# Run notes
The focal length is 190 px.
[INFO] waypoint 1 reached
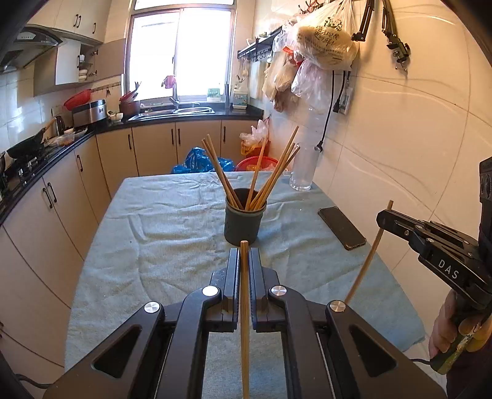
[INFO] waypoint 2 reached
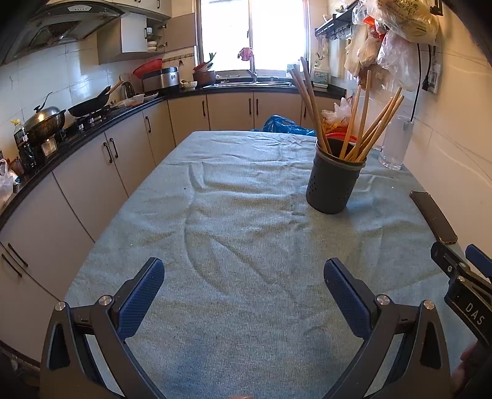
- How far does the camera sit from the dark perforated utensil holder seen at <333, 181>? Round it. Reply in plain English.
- That's 10 inches.
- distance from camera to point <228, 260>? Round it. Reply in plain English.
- 9 inches.
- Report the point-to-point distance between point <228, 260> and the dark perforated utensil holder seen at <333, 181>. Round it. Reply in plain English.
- That's roughly 7 inches.
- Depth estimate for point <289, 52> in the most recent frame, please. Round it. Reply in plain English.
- 56 inches or so.
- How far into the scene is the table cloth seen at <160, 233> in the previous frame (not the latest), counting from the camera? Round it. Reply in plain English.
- The camera is 16 inches from the table cloth seen at <160, 233> in the previous frame (not the latest).
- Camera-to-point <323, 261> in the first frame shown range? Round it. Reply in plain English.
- It's roughly 15 inches from the lens.
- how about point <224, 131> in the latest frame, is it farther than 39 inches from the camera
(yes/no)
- no
